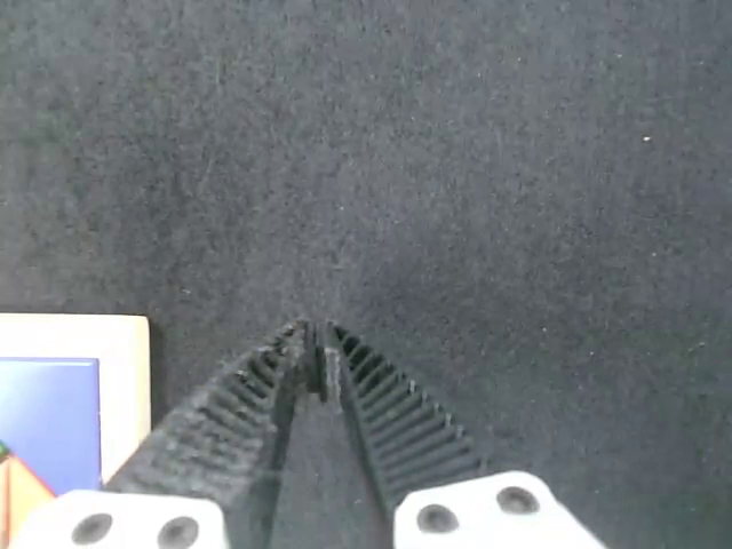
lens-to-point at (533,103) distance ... 142 millimetres
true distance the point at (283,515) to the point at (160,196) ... 98 millimetres
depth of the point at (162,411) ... 150 millimetres
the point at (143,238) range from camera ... 147 millimetres
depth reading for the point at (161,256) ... 148 millimetres
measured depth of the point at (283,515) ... 151 millimetres
